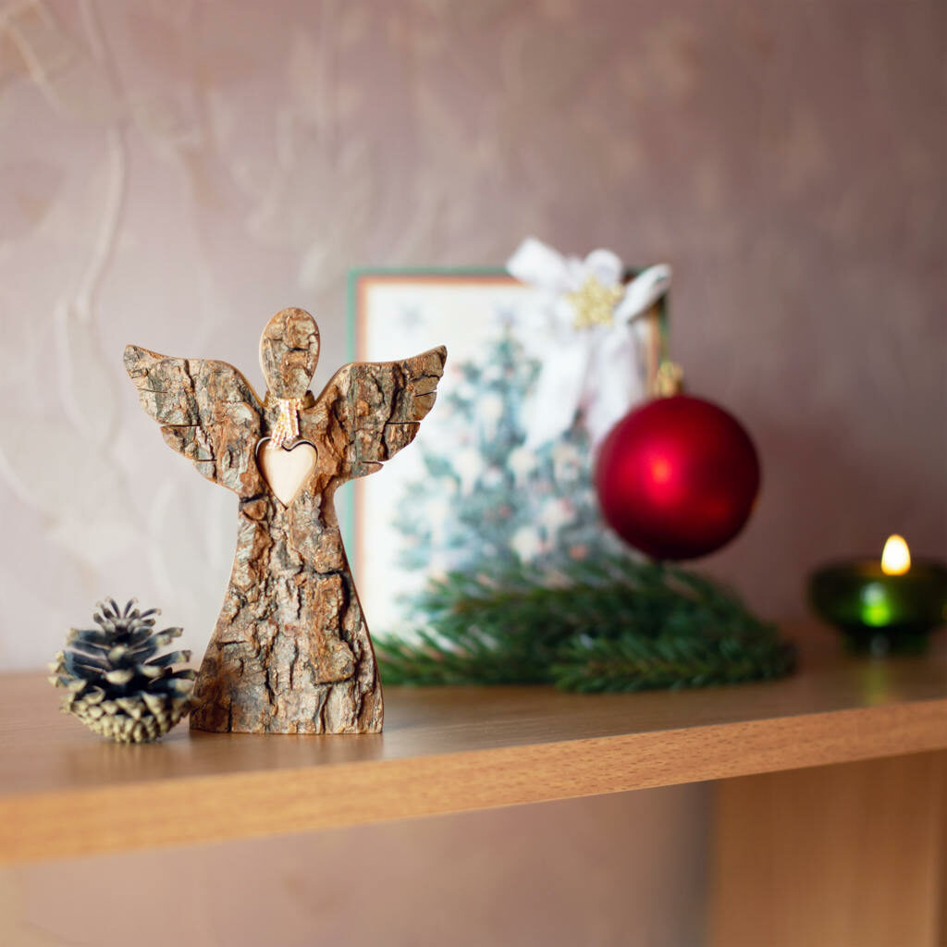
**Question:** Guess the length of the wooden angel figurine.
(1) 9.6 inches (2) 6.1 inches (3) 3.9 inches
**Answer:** (2)

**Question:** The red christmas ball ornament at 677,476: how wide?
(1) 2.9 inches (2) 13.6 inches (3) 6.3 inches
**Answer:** (1)

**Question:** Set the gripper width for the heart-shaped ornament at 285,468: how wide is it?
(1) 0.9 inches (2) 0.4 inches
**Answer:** (1)

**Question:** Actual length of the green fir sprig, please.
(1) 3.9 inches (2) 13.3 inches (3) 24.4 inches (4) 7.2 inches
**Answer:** (4)

